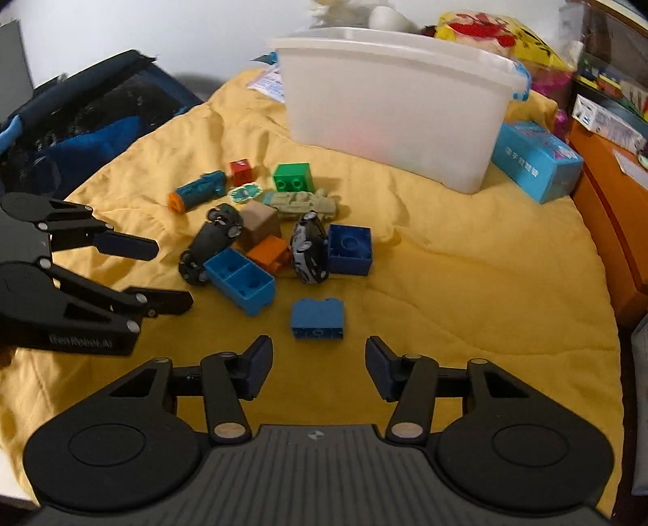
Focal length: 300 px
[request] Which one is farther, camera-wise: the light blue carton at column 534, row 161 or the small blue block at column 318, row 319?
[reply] Probably the light blue carton.
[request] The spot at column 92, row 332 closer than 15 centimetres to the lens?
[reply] yes
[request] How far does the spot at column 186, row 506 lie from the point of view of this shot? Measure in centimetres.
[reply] I'd estimate 3.4 centimetres.
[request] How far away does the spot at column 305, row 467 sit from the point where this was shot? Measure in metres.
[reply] Estimated at 0.046 metres.
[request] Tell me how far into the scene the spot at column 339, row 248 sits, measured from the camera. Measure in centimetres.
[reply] The depth is 21.3 centimetres.
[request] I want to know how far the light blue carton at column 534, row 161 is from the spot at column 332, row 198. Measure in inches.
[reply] Roughly 9.6 inches in a straight line.
